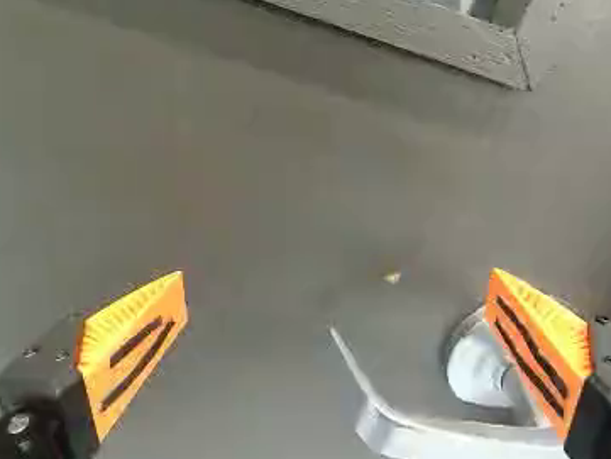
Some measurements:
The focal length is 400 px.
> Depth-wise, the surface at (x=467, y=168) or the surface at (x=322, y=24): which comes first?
the surface at (x=322, y=24)
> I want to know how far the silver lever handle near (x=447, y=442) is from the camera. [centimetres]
18.1cm
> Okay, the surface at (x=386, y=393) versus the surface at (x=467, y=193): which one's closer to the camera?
the surface at (x=467, y=193)
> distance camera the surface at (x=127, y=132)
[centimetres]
18.2cm
